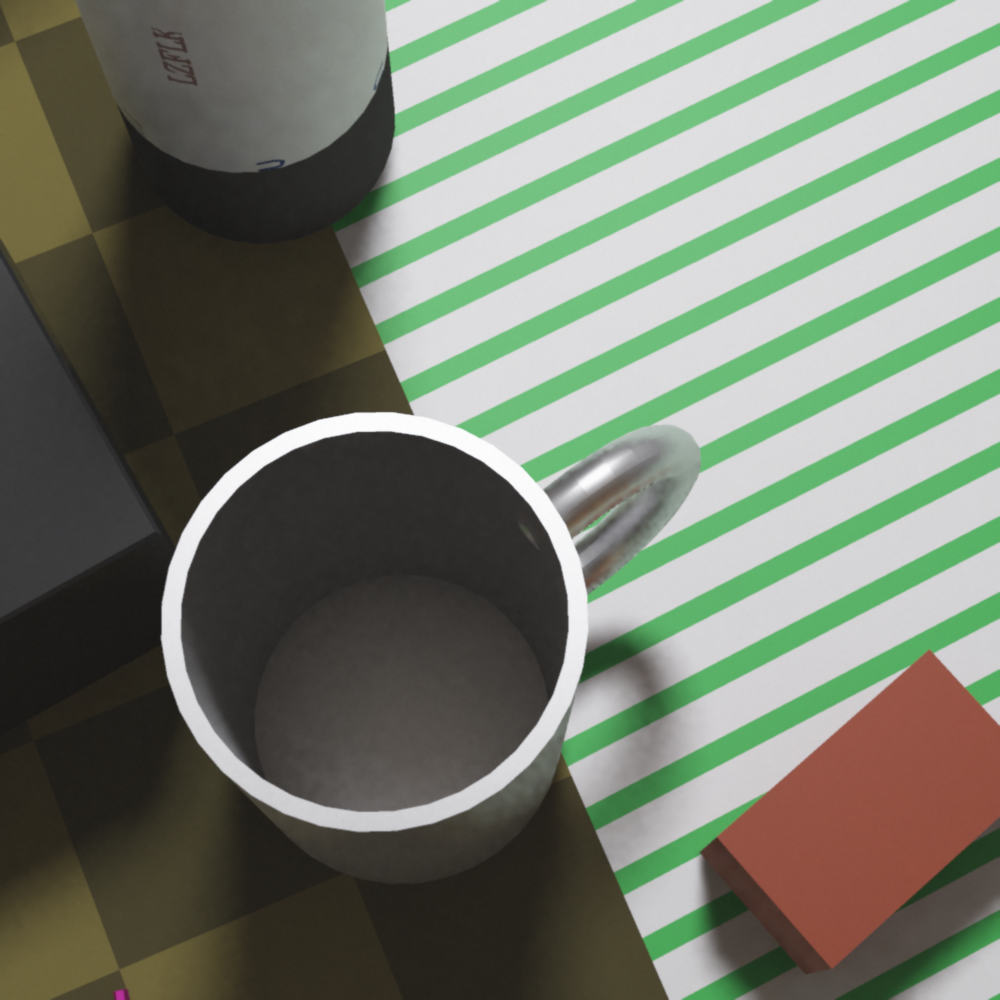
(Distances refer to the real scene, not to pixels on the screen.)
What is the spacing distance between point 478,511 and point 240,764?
72 mm

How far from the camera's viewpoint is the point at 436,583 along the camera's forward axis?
44.6cm

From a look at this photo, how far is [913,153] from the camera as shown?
0.477 m

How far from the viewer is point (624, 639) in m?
0.448

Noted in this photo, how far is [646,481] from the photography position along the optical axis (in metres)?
0.359

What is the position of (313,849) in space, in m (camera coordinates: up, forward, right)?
(-0.066, 0.395, -0.035)

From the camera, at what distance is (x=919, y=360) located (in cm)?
46.4

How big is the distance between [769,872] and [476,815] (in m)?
0.085

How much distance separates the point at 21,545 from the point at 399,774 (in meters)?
0.102

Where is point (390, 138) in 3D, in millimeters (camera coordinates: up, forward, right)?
(82, 470, -25)

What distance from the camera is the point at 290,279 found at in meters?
0.468

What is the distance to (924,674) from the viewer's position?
412 mm

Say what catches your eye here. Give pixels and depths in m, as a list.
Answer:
- block (866,817): 0.405 m

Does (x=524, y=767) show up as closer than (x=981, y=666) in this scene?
Yes

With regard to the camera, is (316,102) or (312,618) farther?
(312,618)

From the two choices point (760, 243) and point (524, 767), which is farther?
point (760, 243)

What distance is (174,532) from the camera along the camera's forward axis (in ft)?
1.486

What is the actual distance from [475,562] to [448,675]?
0.117 feet
